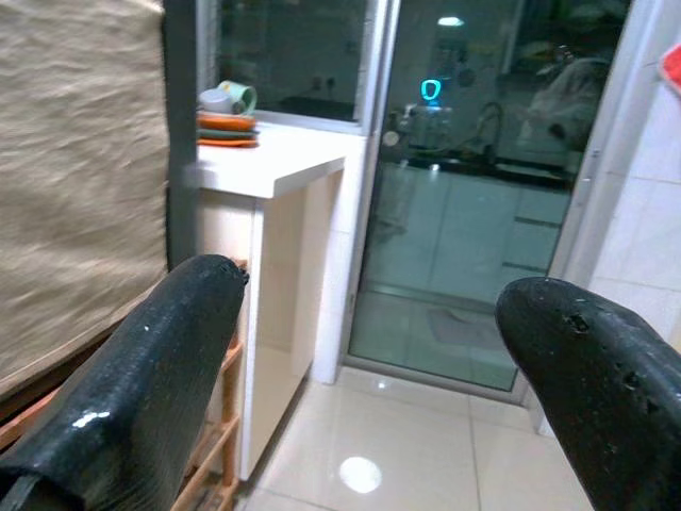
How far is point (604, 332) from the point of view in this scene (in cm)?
6.9

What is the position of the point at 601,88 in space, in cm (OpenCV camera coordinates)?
(60.7, -38.7, 101.2)

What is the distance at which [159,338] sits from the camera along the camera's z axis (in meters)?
0.065

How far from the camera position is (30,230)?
0.351 meters

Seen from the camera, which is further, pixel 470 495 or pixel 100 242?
pixel 470 495

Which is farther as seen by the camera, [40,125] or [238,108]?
[238,108]

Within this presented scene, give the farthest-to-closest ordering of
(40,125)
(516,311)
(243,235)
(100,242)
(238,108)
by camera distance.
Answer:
(238,108)
(243,235)
(100,242)
(40,125)
(516,311)

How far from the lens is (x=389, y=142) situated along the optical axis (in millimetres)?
1152

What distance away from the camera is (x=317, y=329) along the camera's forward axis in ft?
4.036

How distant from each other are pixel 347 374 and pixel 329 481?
1.313 feet

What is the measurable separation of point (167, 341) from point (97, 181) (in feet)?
1.340

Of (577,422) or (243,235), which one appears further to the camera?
(243,235)

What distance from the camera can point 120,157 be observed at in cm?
43.2

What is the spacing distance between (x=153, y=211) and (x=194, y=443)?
1.537 ft

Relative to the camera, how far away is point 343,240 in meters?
1.150

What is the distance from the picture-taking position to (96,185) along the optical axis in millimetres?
407

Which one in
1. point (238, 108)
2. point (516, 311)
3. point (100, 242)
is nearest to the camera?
point (516, 311)

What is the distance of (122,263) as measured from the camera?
0.460 meters

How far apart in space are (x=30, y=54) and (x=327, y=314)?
966 mm

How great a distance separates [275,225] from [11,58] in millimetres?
501

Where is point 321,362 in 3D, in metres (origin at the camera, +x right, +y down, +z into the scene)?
(-0.065, 0.322, 1.266)

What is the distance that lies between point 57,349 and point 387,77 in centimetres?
94.4

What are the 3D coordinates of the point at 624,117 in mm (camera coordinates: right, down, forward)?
(639, -309, 980)
